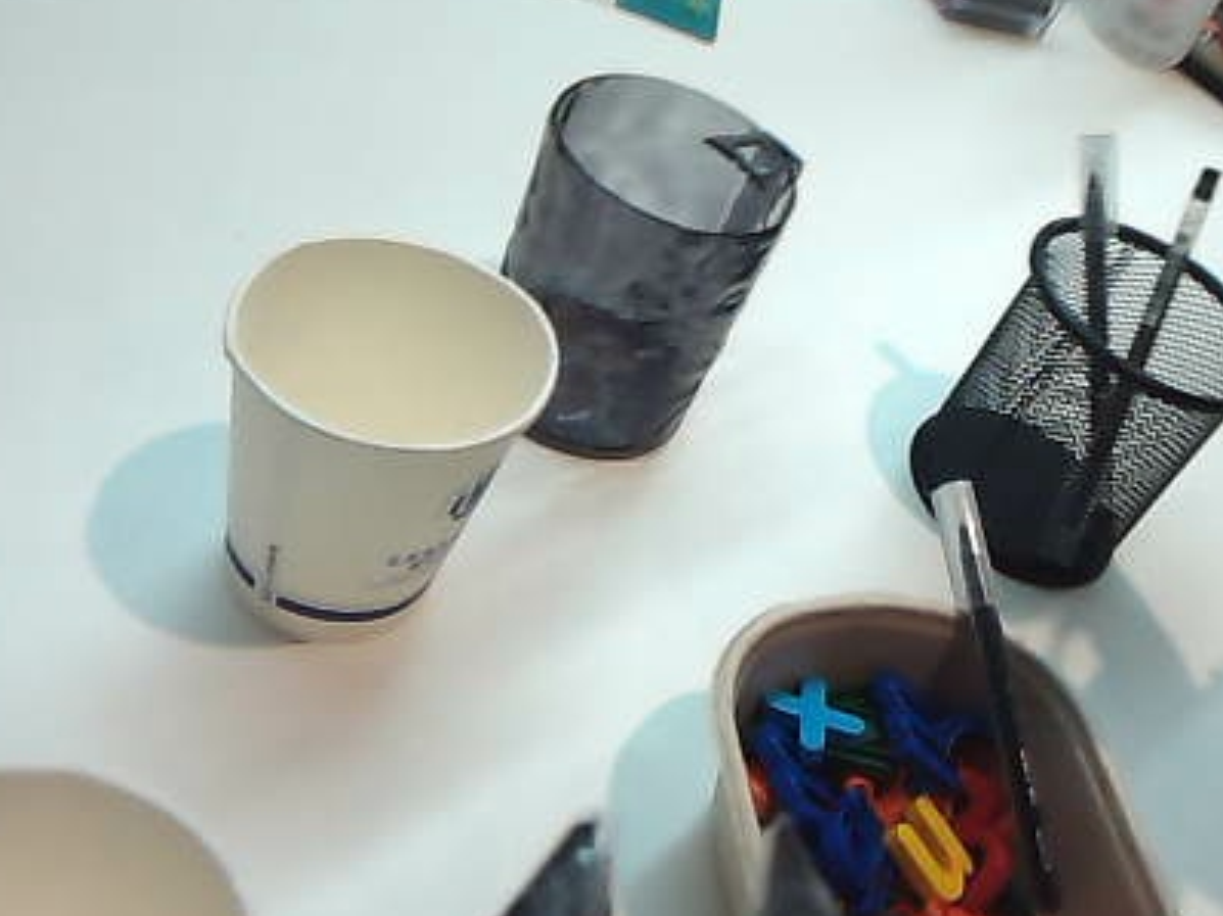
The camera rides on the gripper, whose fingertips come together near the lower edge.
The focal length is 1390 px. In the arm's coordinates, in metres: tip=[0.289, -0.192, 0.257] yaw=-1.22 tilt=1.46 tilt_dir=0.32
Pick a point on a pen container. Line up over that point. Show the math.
Pen container: pixel (1089, 396)
Spot straight below the gripper: below the image
Error right in the image ~ 0.149 m
Error up in the image ~ 0.293 m
Image right, in the arm's axes = (cos(yaw), sin(yaw)) = (cos(-1.22), sin(-1.22)) = (0.344, -0.939)
Image up, in the arm's axes = (-sin(yaw), cos(yaw)) = (0.939, 0.344)
Move = error right * image right + error up * image up = 0.149 * (0.344, -0.939) + 0.293 * (0.939, 0.344) = (0.326, -0.039) m
New position = tip + move = (0.289, -0.192) + (0.326, -0.039) = (0.615, -0.231) m
Length of the move = sqrt(0.326**2 + (-0.039)**2) = 0.328 m
Lined up already (within 0.02 m)? 0.328 >= 0.02, so no
